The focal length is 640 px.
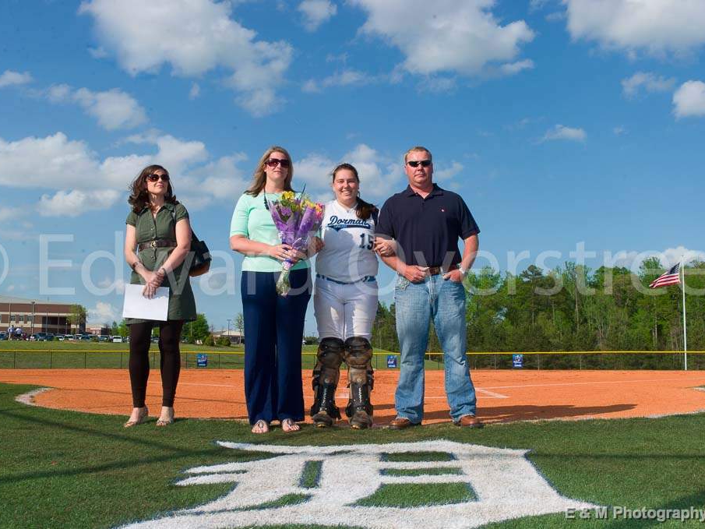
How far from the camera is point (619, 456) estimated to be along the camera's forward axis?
3.42 m

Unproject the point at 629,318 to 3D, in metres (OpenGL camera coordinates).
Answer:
(29.15, -5.66, -67.23)

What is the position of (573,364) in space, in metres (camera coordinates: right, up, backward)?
(11.36, -5.12, -32.81)

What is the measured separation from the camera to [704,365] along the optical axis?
30171 millimetres

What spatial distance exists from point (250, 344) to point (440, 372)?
21.5 meters

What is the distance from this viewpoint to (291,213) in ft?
15.2

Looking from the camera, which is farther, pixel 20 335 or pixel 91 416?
pixel 20 335

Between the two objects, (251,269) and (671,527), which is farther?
(251,269)

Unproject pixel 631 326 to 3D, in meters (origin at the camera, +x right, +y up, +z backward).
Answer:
(29.20, -6.53, -66.98)

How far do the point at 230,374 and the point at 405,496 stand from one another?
1921cm

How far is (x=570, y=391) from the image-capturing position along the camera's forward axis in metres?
11.0

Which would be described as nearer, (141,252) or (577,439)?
(577,439)

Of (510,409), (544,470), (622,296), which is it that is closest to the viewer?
(544,470)

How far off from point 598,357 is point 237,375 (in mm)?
19350

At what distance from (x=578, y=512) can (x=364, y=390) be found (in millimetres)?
2699

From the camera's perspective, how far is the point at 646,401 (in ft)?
26.2

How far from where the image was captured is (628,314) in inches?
2642

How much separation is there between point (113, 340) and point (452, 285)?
80966mm

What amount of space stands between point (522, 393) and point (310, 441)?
7376mm

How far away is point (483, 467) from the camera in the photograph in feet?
10.5

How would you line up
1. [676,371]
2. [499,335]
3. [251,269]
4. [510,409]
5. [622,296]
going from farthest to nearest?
1. [622,296]
2. [499,335]
3. [676,371]
4. [510,409]
5. [251,269]

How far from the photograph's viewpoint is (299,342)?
485 cm

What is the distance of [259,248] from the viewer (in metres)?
4.75
